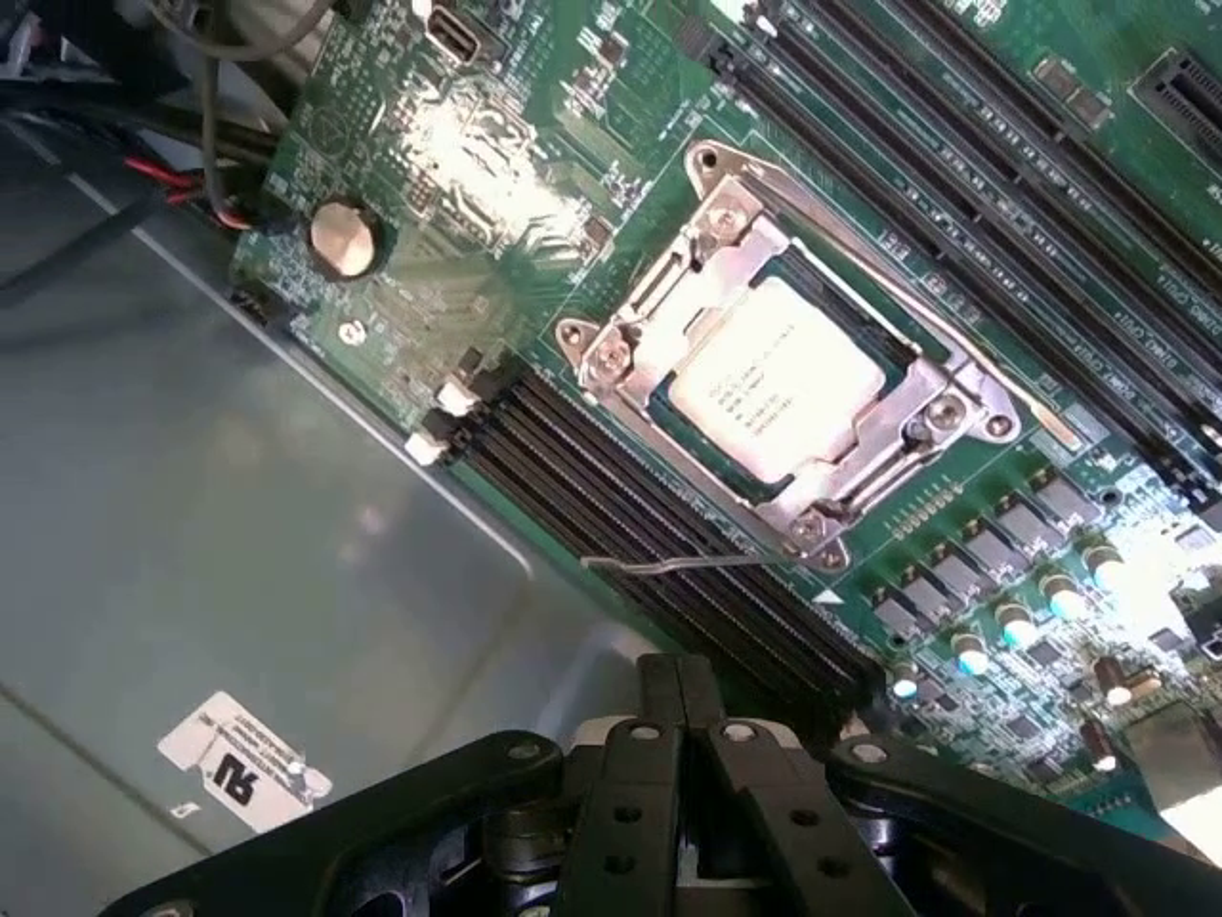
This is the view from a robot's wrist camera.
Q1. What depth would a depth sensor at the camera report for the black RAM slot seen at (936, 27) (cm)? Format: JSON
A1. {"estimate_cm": 14.9}

